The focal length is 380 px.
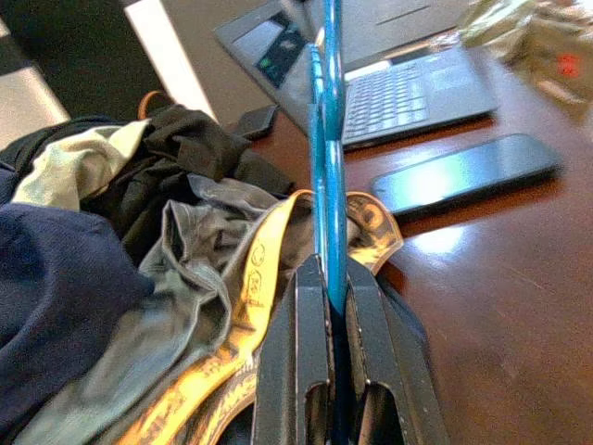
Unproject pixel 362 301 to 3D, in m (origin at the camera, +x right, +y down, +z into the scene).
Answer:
(0.014, 0.018, 0.081)

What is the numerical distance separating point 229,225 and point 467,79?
35.8cm

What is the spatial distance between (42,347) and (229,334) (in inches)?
3.52

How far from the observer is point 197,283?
221 millimetres

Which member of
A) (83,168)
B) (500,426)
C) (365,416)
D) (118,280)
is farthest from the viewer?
(83,168)

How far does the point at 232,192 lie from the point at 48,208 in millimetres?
126

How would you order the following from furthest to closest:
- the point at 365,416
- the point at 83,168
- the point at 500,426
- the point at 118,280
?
the point at 83,168, the point at 118,280, the point at 500,426, the point at 365,416

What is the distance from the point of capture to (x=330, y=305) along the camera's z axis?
0.084 m

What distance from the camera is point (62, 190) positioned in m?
0.262

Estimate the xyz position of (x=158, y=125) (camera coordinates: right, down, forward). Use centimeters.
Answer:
(-12.1, -8.1, 33.0)

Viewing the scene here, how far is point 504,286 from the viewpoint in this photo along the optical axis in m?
0.208

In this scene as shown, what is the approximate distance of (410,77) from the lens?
529 millimetres

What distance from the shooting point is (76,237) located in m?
0.204

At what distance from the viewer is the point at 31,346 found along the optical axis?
17.6 cm

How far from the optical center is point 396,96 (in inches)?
19.07

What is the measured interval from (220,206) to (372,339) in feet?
0.762

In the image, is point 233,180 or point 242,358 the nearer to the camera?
point 242,358

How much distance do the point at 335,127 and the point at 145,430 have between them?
16.2 cm

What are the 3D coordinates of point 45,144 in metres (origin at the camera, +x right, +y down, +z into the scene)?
(-0.219, -0.064, 0.326)

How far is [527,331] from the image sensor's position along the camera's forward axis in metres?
0.184

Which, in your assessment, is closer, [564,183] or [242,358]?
[242,358]

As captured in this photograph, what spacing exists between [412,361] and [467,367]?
134 mm
